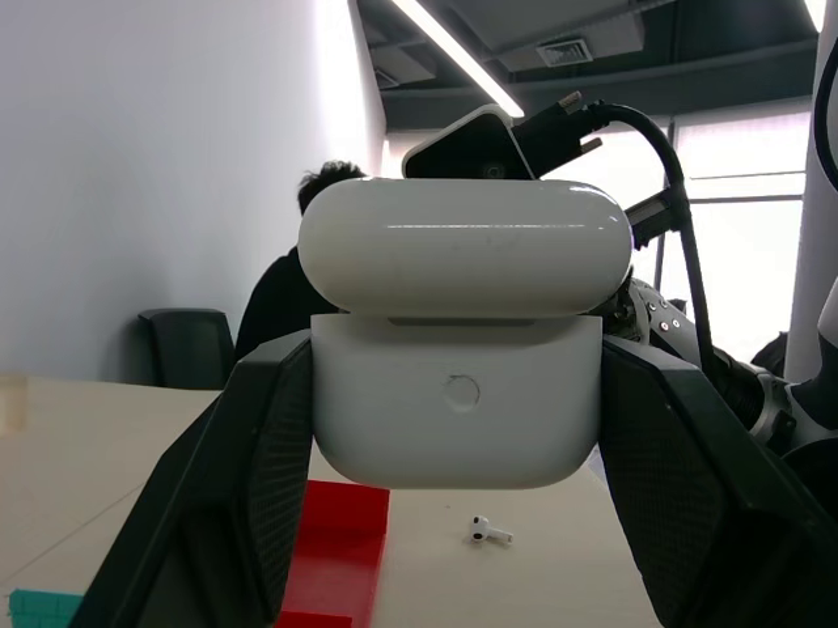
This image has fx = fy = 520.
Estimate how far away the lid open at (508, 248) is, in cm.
7.9
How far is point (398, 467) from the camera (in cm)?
8.7
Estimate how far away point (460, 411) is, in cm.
8.5
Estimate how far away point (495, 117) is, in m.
0.18
